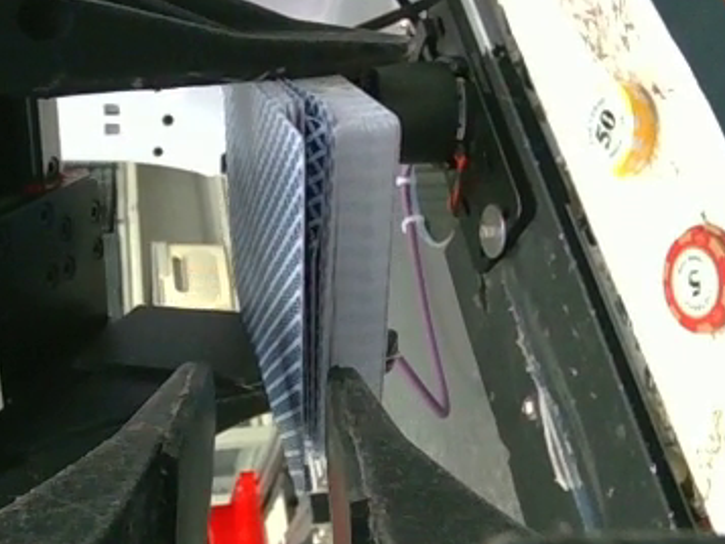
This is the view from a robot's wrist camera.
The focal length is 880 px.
- measured depth of pixel [374, 191]: 0.14 metres
- pixel [646, 218] distance from viewpoint: 0.38 metres
- pixel [147, 453] depth estimate: 0.10 metres
- spatial distance pixel [374, 191] to pixel [620, 134]: 0.26 metres
- more distant of pixel [179, 321] / pixel [620, 134]: pixel [620, 134]
- camera-to-pixel [431, 342] distance: 0.62 metres
- pixel [569, 11] camera depth: 0.43 metres
